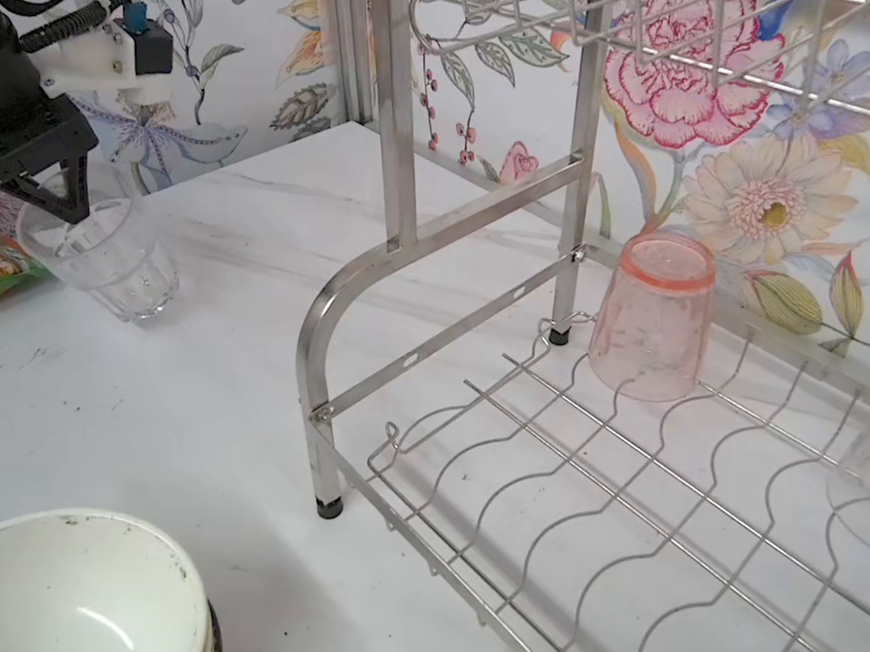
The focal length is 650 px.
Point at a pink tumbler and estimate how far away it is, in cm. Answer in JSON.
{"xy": [681, 263], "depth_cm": 37.9}
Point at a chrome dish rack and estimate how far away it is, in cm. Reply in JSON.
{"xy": [694, 480], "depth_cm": 42.8}
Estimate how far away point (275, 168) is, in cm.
74.6
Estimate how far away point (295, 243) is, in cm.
63.4
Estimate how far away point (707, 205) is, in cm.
59.2
